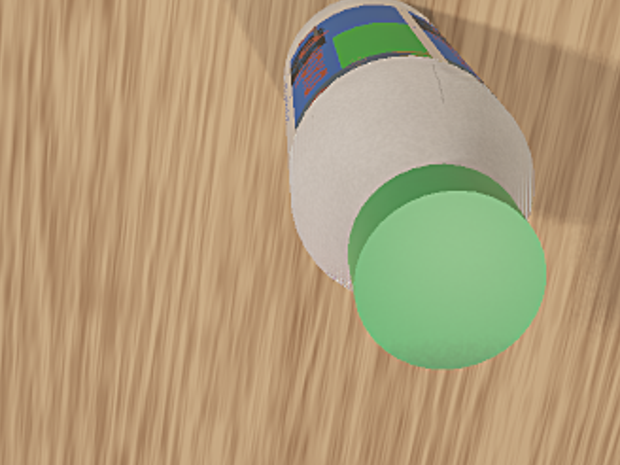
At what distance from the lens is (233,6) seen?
27.2cm

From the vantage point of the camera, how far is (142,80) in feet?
0.915

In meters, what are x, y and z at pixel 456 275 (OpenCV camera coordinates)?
(0.022, 0.007, 0.153)

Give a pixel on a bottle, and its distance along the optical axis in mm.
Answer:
[411,184], 155 mm

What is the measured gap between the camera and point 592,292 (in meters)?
0.309

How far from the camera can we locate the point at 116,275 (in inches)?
11.81

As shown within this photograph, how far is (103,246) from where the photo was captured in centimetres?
29.6

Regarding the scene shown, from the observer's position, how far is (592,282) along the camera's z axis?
1.008ft

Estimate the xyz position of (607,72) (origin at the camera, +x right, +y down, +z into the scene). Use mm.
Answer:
(86, -46, 283)

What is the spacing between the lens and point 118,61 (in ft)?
0.908

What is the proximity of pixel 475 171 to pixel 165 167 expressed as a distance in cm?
14.5

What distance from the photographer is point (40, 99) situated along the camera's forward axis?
0.918ft
